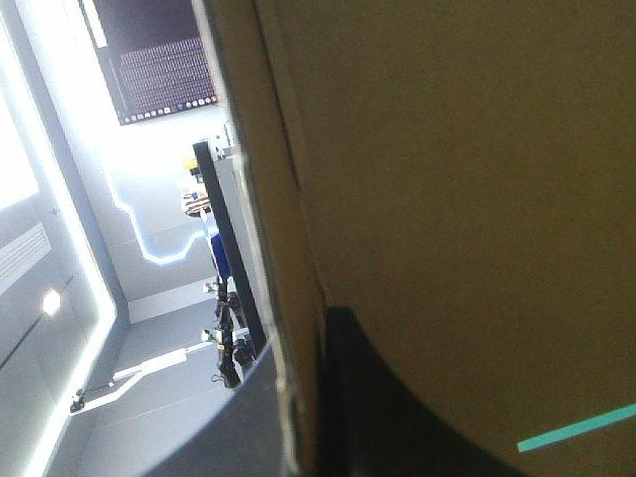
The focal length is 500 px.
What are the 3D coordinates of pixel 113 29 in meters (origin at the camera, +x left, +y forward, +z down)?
(1.882, 4.552, -1.920)

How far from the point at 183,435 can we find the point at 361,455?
3.755 meters

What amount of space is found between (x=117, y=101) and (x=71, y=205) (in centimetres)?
106.4

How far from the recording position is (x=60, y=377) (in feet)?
12.160

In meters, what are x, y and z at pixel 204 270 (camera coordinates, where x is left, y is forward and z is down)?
(1.200, 5.315, 0.336)

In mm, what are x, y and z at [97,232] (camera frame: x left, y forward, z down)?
(2119, 4849, -56)

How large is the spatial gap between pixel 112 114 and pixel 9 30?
101.9 cm

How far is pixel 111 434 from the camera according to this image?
3593mm

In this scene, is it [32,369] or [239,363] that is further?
[32,369]

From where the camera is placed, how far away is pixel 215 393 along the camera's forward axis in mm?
3782

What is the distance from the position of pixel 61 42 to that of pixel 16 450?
10.981 ft

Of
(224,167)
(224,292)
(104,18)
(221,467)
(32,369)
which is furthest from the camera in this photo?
(104,18)

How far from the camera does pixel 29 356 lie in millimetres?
3411

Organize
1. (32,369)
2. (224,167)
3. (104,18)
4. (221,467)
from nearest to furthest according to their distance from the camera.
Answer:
1. (221,467)
2. (224,167)
3. (32,369)
4. (104,18)

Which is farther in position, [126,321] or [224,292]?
[126,321]

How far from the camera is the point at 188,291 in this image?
5127 millimetres

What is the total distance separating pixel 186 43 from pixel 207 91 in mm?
486

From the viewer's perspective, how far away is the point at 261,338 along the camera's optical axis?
1846 millimetres

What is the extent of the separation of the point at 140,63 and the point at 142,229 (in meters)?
1.606

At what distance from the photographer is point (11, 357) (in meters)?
3.216

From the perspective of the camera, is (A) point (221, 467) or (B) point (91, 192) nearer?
(A) point (221, 467)

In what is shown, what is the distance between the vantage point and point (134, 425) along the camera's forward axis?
11.923ft

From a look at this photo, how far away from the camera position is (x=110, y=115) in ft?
15.442
